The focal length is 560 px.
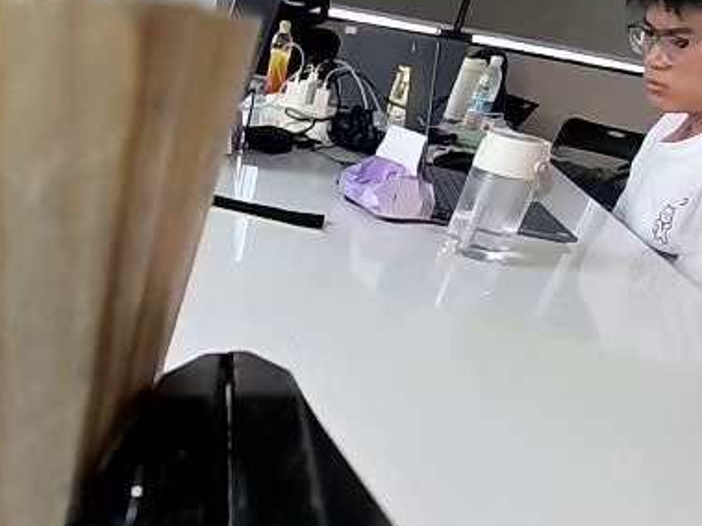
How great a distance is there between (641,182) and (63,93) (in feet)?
3.609

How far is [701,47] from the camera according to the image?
89.3cm

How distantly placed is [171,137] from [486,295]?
1.980ft

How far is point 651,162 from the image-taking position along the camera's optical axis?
1.017 m

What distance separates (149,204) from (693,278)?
975 mm

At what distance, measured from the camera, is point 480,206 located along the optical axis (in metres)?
0.742

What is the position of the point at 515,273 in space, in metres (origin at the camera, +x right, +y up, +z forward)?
(0.196, -0.016, 0.740)

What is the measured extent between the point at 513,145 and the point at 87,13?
0.704 meters

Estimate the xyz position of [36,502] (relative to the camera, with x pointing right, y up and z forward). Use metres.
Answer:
(-0.038, -0.029, 0.061)

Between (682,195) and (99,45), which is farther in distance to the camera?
(682,195)

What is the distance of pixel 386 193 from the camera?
32.18 inches

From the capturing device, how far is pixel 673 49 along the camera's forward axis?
0.905 metres

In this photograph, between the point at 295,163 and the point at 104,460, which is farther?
the point at 295,163

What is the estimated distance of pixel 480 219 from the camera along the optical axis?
752 millimetres

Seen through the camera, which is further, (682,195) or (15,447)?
(682,195)

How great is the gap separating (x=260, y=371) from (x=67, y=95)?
4.8 centimetres

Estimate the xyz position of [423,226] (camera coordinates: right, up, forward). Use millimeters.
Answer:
(96, 48, 820)

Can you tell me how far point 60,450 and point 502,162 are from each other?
0.700m

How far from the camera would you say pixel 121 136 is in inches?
2.09

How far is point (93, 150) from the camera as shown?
53mm

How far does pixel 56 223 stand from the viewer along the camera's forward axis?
54mm
